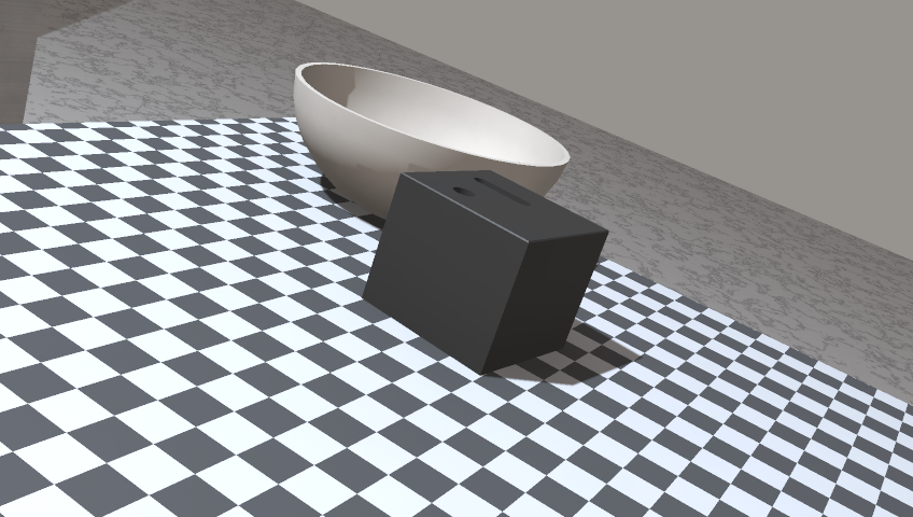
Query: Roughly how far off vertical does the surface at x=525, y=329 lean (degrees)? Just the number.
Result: 0
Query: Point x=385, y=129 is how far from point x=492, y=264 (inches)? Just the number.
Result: 4
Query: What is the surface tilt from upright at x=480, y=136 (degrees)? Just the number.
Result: 20
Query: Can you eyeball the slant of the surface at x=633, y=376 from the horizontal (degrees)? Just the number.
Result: 0
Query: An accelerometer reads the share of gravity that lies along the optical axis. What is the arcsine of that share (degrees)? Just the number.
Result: 19
